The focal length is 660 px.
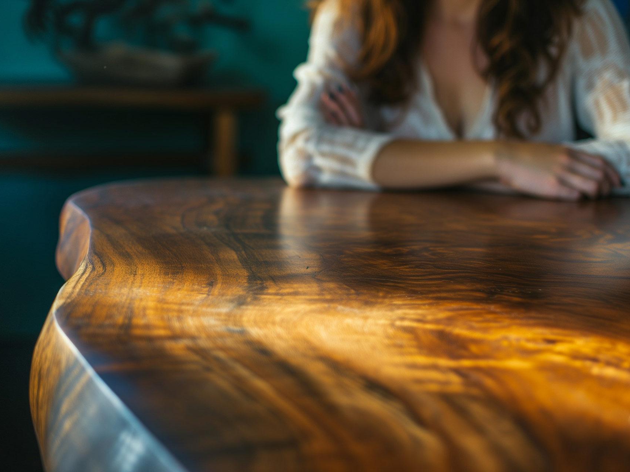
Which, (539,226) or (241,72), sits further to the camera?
(241,72)

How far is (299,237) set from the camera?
0.54 meters

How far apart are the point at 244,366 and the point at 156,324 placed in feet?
0.23

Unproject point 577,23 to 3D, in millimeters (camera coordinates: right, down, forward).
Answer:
(458, -370, 1141)

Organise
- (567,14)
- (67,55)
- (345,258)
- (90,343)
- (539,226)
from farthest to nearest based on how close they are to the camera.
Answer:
(67,55)
(567,14)
(539,226)
(345,258)
(90,343)

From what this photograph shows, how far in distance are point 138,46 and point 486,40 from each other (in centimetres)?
122

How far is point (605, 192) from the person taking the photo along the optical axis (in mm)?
902

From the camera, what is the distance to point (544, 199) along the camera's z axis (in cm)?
87

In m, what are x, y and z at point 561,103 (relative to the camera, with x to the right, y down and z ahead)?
(0.45, -0.24, 1.21)

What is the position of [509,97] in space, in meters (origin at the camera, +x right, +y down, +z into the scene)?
(0.34, -0.24, 1.14)

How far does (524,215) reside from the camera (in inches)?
27.9

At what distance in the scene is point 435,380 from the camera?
252 millimetres

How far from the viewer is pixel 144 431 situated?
0.67 feet

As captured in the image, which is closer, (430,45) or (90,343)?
(90,343)

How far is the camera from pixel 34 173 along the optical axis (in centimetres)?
203

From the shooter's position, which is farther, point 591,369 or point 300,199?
point 300,199

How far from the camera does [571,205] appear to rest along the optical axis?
2.69 ft

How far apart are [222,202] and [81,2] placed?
148 cm

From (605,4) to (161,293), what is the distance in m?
1.08

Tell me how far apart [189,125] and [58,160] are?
1.52 ft

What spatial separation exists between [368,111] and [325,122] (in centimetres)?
21

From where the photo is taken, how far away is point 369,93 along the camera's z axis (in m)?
1.19

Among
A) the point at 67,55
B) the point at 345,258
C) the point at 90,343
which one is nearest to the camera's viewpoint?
the point at 90,343
